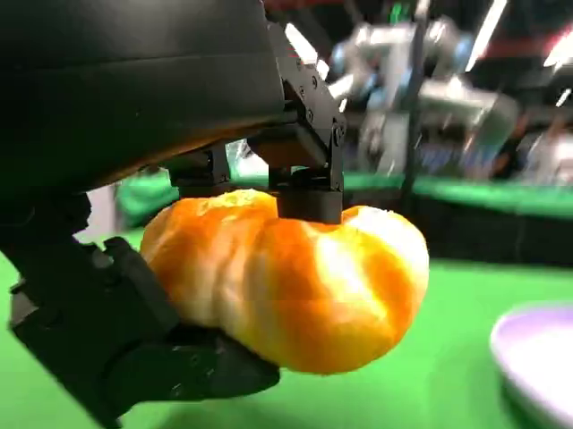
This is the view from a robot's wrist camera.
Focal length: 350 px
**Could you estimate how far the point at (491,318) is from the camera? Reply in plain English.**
It's roughly 26.8 cm from the lens.

